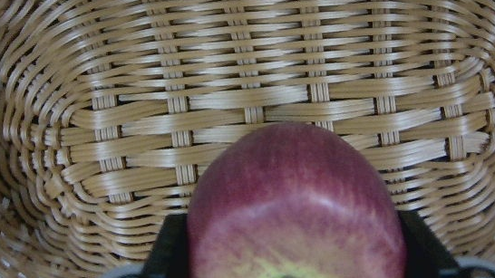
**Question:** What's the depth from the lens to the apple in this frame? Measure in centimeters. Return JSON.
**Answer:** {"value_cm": 11.7}

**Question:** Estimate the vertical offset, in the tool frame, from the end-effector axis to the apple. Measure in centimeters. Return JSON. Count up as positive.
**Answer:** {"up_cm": 2.3}

